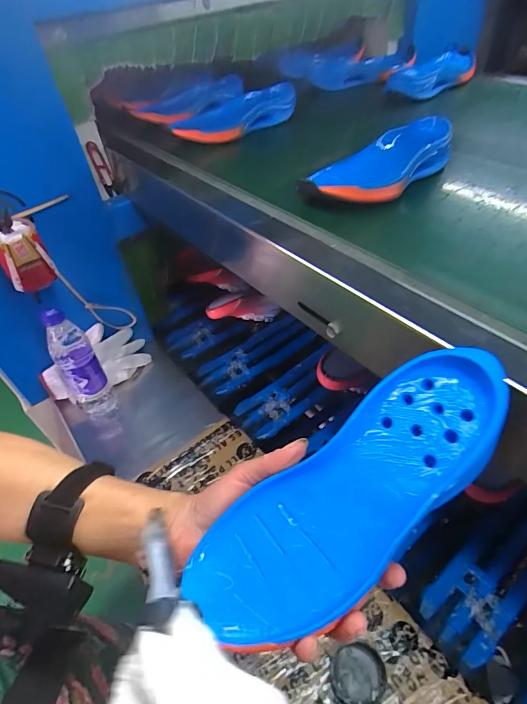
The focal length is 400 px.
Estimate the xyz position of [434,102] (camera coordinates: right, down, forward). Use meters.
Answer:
(0.307, -0.446, 0.713)

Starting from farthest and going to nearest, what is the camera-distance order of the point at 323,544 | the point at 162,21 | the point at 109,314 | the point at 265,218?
the point at 109,314
the point at 162,21
the point at 265,218
the point at 323,544

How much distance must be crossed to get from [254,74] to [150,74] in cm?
24.0

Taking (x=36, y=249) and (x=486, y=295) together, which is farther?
(x=36, y=249)

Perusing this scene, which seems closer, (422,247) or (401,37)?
(422,247)

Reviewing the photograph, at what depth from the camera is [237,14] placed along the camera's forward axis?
0.672 metres

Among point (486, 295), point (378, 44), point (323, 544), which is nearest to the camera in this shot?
point (323, 544)

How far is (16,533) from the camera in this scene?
0.306m

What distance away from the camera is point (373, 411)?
10.40 inches

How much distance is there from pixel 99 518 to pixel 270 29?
85.7 centimetres

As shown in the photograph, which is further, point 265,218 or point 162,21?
point 162,21

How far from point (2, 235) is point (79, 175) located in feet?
0.553

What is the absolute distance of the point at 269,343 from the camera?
0.889 m

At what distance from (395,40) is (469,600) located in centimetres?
107.7

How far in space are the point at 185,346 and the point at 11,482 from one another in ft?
2.007

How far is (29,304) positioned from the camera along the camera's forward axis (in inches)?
26.55

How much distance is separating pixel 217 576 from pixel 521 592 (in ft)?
1.608

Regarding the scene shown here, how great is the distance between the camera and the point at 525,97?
2.170 feet

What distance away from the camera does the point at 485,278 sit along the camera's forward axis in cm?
34.5

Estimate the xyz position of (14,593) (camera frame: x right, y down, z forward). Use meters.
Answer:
(-0.182, 0.177, 0.292)

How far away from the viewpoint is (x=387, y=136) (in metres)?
0.498

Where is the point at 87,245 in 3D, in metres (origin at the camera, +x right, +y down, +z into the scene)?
(-0.311, -0.188, 0.701)

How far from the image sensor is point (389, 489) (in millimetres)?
250
